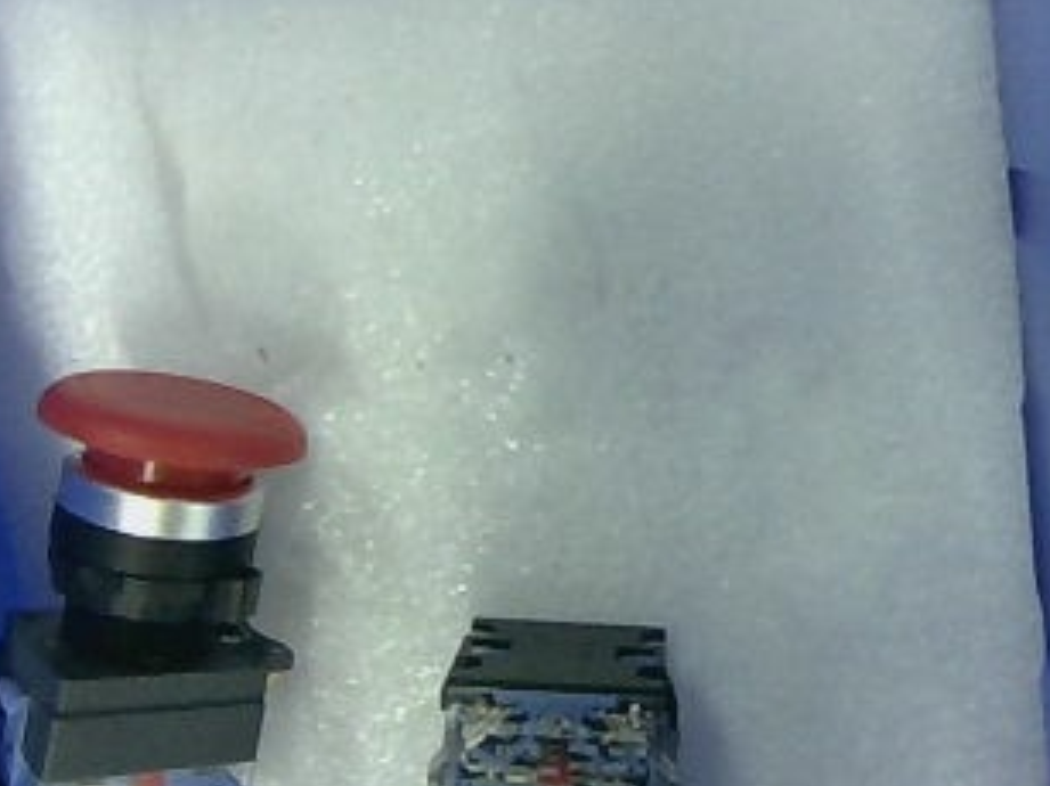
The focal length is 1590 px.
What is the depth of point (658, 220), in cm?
24.8
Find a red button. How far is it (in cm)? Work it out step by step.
Pixel: (162, 432)
Endpoints: (40, 417), (301, 454)
Span in pixels = sqrt((301 - 40)**2 + (454 - 417)**2) = 264 px
Physical span ~ 3.6 cm
Distance = focal length * physical span / span in pixels = 1590 * 3.6 / 264 = 21.7 cm
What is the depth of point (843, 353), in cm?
25.1
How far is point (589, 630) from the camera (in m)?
0.25
